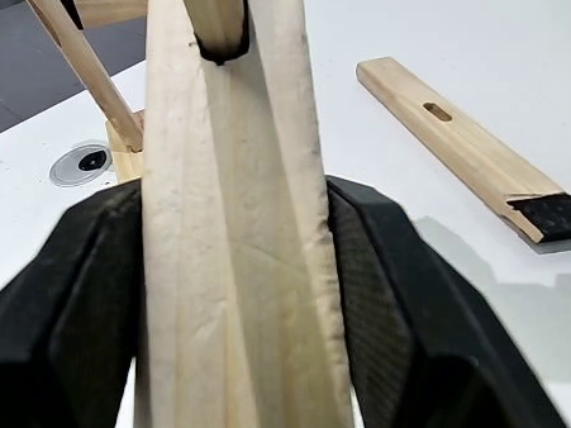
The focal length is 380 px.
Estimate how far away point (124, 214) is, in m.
0.075
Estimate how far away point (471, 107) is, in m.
0.370
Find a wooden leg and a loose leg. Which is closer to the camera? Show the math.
Wooden leg: at (239, 241), depth ~ 7.7 cm
Loose leg: at (467, 144), depth ~ 29.5 cm
Comparison: 7.7 < 29.5
Closer: wooden leg
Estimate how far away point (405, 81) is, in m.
0.383
